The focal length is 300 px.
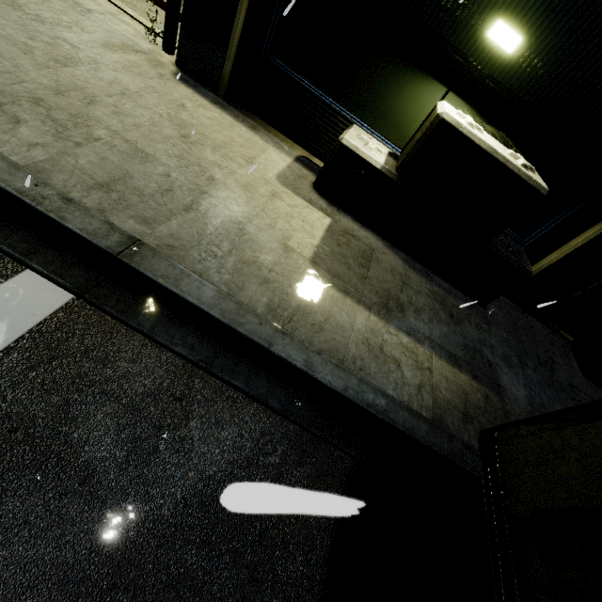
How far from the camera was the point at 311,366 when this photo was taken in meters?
3.11

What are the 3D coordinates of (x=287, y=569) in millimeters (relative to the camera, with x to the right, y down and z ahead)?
(-104, 2048, 2295)

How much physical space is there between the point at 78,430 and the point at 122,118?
3937mm

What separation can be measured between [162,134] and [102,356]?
129 inches

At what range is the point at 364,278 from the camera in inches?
176

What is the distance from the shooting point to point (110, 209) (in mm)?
3123

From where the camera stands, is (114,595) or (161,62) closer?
(114,595)

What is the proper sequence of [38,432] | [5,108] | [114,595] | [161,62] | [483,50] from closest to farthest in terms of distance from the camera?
1. [114,595]
2. [38,432]
3. [5,108]
4. [483,50]
5. [161,62]

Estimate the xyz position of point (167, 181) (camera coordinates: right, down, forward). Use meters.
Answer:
(-1.66, -1.50, 3.76)

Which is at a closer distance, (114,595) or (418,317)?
(114,595)

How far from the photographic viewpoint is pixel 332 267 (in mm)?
4273

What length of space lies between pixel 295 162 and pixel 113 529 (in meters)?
5.59

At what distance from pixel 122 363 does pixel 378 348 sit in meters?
2.76

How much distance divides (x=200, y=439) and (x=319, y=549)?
132cm

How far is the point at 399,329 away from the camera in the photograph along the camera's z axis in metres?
4.16

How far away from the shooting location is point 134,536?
6.63ft

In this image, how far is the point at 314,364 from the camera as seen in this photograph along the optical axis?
10.3ft

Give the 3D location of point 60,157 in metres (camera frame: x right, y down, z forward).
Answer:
(-2.56, -1.53, 3.21)

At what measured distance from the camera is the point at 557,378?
5422mm

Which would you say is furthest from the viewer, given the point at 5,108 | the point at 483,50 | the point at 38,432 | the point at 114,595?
the point at 483,50

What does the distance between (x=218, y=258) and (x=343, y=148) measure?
2.82 metres

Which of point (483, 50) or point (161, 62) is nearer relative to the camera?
point (483, 50)

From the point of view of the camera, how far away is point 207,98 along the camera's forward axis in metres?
5.48
